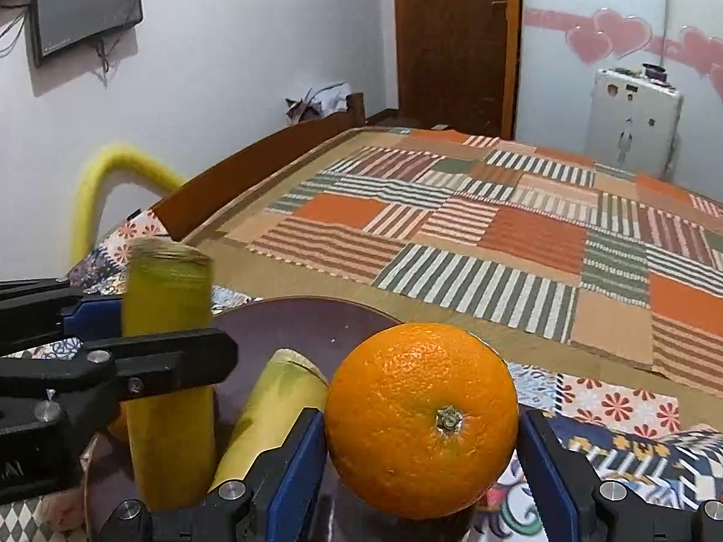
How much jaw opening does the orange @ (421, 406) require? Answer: 5.7 cm.
